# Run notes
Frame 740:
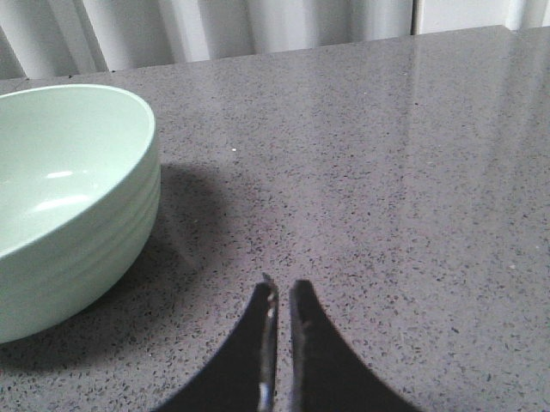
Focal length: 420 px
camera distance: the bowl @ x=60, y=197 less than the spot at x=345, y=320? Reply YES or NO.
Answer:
NO
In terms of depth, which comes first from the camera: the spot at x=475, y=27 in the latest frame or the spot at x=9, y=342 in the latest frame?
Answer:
spot at x=9, y=342 in the latest frame
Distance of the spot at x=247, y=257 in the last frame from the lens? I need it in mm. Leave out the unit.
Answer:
288
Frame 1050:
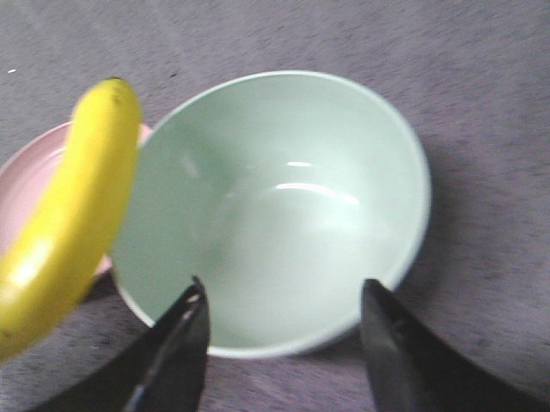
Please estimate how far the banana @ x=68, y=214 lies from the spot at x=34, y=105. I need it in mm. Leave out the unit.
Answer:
409
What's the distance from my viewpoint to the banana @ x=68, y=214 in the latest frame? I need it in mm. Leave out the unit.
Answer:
202
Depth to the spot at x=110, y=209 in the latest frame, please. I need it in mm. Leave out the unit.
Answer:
214
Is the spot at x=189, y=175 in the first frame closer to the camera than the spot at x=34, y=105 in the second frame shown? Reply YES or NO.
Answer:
YES
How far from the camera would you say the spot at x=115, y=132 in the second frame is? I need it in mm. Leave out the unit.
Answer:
220
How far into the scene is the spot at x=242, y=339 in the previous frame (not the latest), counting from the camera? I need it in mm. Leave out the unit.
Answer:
83
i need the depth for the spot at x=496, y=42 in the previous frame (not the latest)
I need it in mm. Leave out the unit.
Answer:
528
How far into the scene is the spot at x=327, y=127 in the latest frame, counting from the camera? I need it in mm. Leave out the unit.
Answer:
314
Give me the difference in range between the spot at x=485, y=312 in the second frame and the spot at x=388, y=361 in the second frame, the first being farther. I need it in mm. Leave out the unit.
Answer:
179
